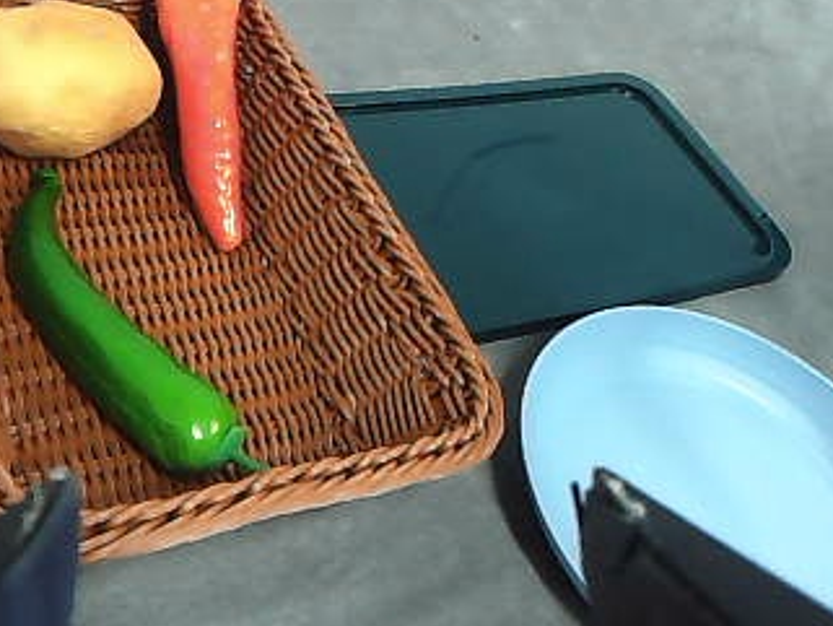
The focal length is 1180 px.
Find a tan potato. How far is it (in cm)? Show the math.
Position in the image: (58, 79)
Opposite edges: (54, 1), (54, 159)
Apparent size = 159 - 1 = 158 px
Actual size: about 6.4 cm
Distance from the camera = focal length * actual size / apparent size = 1180 * 6.4 / 158 = 47.8 cm
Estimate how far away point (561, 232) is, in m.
0.597
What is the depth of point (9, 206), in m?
0.480
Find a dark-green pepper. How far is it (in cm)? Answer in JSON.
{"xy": [112, 336], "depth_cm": 41.5}
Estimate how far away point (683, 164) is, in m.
0.671
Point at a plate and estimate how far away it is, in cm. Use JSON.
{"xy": [743, 468], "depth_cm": 52.6}
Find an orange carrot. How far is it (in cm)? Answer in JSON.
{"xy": [206, 92], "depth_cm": 50.5}
